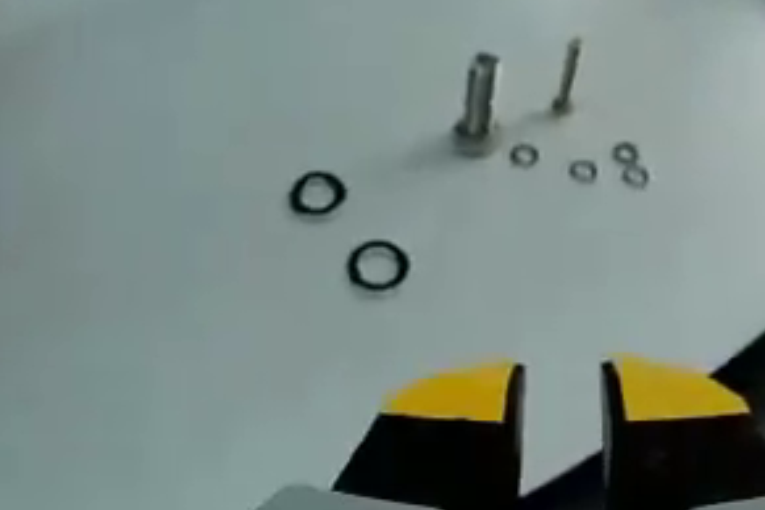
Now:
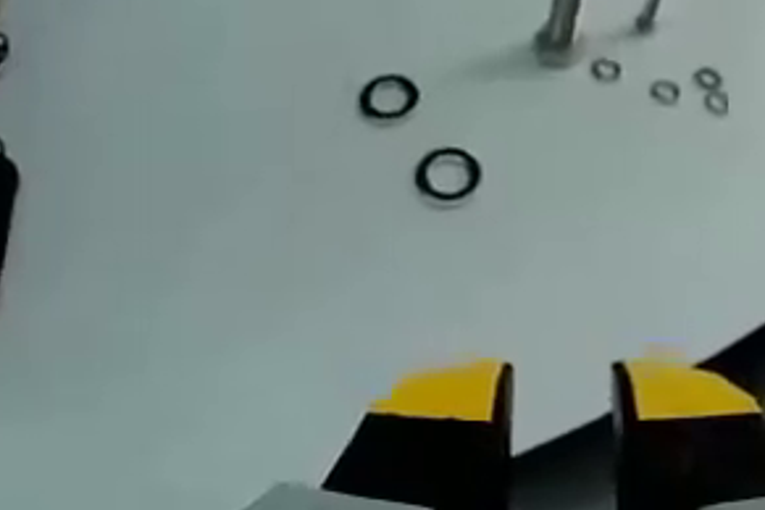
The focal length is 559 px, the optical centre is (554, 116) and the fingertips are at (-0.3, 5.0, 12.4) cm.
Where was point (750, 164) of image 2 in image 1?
[669, 232]
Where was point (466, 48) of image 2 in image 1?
[388, 142]
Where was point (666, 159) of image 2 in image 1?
[586, 234]
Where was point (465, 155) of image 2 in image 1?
[392, 247]
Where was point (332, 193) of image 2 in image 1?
[268, 288]
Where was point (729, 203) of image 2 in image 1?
[652, 272]
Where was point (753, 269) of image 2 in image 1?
[681, 332]
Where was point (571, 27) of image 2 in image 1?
[487, 117]
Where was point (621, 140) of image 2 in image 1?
[542, 221]
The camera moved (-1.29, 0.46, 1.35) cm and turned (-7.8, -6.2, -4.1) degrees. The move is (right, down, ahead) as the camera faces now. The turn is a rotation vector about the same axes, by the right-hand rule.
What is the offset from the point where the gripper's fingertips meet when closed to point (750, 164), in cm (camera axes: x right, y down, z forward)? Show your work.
Match in image 1: (669, 232)
Lens distortion: too large to triangulate
Depth by eye ≈ 32.8 cm
Right of the camera ≈ 12.1 cm
Down from the camera ≈ 2.9 cm
Offset = (right, down, depth) - fingertips = (12.1, 2.9, 32.8) - (-0.3, 5.0, 12.4) = (12.4, -2.1, 20.4) cm
Would the fingertips close on that exact spot? no
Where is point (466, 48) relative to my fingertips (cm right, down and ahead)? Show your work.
Match in image 1: (388, 142)
Lens distortion: too large to triangulate
Depth by eye ≈ 35.2 cm
Right of the camera = (x - centre x) × depth / focal length = (466 - 554) × 35.2 / 559 = -5.5 cm
Down from the camera = (y - centre y) × depth / focal length = (48 - 116) × 35.2 / 559 = -4.3 cm
Offset = (right, down, depth) - fingertips = (-5.5, -4.3, 35.2) - (-0.3, 5.0, 12.4) = (-5.2, -9.3, 22.8) cm
Would the fingertips close on that exact spot? no
